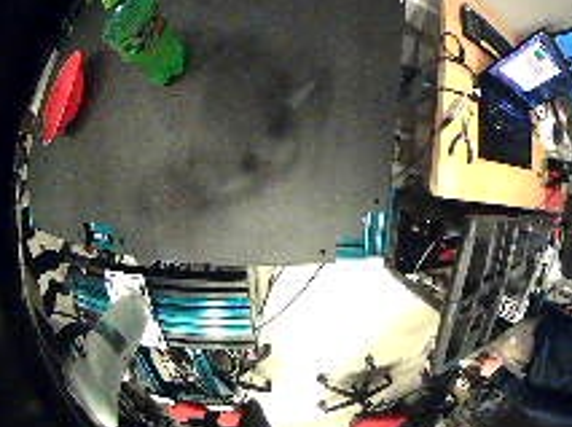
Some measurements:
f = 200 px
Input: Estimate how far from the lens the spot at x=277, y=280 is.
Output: Maybe 1.251 m.
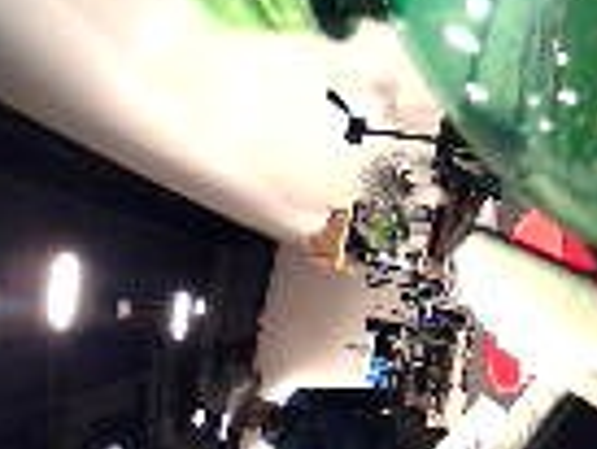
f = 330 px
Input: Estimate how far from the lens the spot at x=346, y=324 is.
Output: Maybe 5.767 m.
